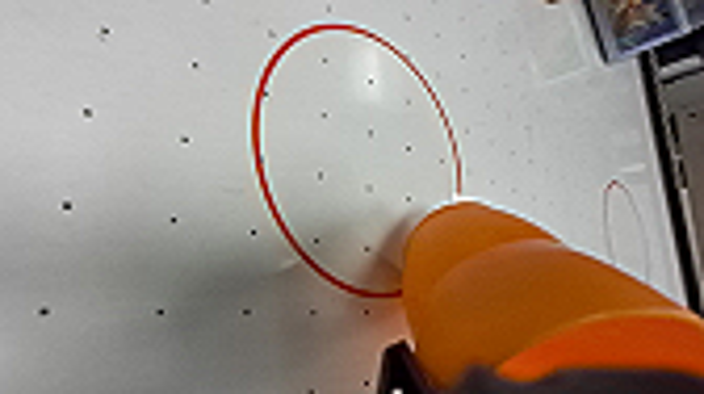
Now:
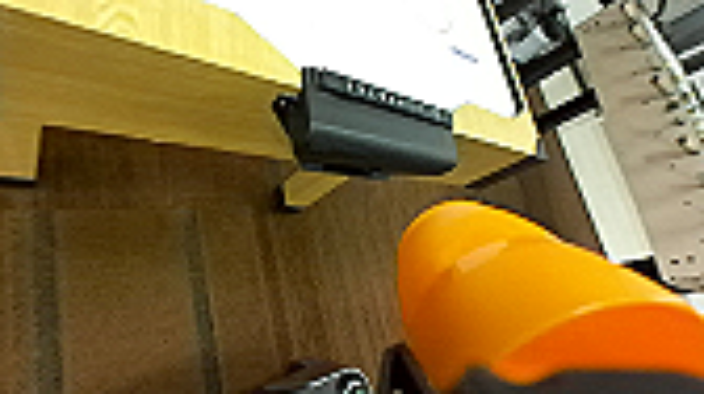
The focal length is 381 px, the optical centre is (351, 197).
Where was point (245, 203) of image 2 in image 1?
hidden
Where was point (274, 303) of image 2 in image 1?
hidden
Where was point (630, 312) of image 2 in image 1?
moved
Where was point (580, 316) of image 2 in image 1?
moved
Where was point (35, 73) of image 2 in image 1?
out of view
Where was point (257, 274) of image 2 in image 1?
hidden
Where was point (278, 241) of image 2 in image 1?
hidden
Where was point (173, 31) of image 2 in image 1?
out of view
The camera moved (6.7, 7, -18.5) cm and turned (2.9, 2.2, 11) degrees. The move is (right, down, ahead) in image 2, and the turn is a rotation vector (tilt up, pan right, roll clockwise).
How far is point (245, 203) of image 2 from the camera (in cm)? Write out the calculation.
Match in image 1: hidden, so can't triangulate
Depth by eye ≈ 116.8 cm
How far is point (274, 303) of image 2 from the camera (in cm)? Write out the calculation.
Match in image 1: hidden, so can't triangulate
Depth by eye ≈ 111.7 cm
